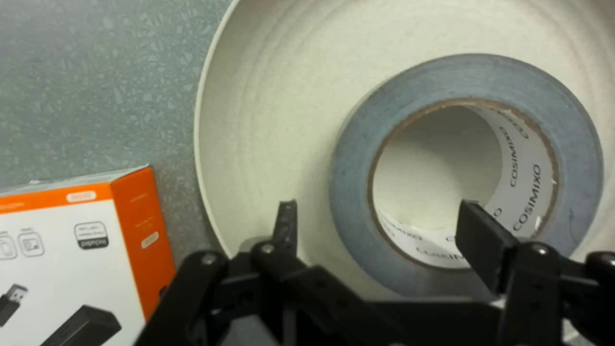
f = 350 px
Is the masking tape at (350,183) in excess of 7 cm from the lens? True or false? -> True.
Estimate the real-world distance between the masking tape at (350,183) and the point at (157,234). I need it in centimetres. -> Close to 14.1 cm.
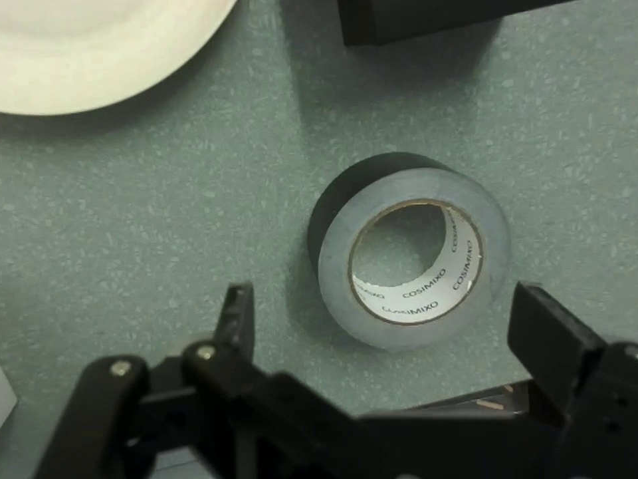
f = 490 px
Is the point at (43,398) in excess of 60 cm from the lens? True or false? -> False.
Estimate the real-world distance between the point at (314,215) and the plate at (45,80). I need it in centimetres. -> Close to 17.4 cm.
